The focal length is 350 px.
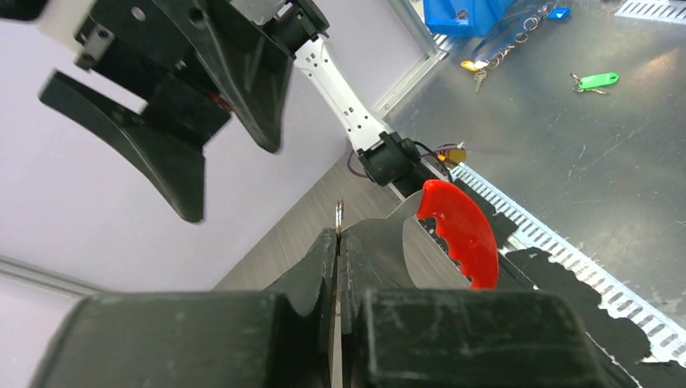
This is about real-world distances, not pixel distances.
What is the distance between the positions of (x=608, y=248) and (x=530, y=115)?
25.8 cm

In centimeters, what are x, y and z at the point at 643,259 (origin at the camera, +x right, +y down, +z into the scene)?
(33.8, 7.1, 38.8)

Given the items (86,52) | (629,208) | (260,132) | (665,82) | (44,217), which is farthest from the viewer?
(44,217)

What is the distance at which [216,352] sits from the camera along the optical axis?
3.1 centimetres

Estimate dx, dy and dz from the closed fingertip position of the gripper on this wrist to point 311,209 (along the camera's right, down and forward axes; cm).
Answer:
(-7.3, 1.5, 71.0)

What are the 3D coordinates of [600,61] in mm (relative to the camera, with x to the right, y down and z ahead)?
(406, -212, 544)

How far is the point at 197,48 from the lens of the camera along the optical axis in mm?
188

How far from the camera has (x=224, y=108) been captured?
253 millimetres

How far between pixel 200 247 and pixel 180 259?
2.35 inches

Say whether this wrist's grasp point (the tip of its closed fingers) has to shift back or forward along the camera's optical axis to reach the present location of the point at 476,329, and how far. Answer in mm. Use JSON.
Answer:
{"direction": "back", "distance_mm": 117}

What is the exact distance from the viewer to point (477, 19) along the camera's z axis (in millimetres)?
720

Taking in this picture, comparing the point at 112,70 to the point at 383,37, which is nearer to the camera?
the point at 112,70

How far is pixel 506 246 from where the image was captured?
497 millimetres

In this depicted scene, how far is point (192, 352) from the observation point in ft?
0.102

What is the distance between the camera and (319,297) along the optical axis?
0.077 m

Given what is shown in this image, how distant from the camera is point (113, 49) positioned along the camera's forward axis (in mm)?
218

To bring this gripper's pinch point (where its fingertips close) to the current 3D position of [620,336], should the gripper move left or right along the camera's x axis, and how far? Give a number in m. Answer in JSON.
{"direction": "right", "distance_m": 0.299}

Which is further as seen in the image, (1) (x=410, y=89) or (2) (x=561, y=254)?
(1) (x=410, y=89)

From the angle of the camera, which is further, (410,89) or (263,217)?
(263,217)

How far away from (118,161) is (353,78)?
0.553 m

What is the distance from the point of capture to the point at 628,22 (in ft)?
1.797

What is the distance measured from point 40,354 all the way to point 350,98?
2.666 ft

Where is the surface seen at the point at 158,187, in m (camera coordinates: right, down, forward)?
(-0.114, -0.006, 0.215)

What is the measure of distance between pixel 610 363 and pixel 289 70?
43.1cm

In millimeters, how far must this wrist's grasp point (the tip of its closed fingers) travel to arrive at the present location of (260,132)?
74

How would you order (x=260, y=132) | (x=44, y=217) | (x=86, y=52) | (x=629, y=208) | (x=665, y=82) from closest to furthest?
(x=260, y=132)
(x=86, y=52)
(x=629, y=208)
(x=665, y=82)
(x=44, y=217)

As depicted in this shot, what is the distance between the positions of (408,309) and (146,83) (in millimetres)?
263
